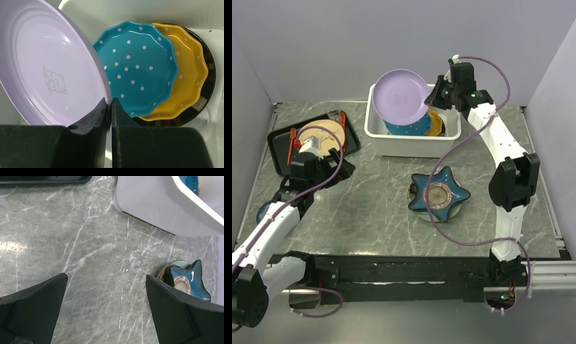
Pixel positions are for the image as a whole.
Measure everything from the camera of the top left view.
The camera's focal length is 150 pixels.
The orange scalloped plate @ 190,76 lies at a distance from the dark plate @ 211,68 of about 35mm.
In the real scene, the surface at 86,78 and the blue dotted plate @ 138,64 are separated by 166mm, point to point.
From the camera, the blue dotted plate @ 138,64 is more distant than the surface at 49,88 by 95mm.
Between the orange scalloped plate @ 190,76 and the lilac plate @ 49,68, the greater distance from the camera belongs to the orange scalloped plate.
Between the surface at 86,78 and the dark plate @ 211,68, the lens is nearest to the surface at 86,78.
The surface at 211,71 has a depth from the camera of 252mm.
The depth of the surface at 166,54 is 270mm.
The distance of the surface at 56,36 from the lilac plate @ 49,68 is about 48mm.
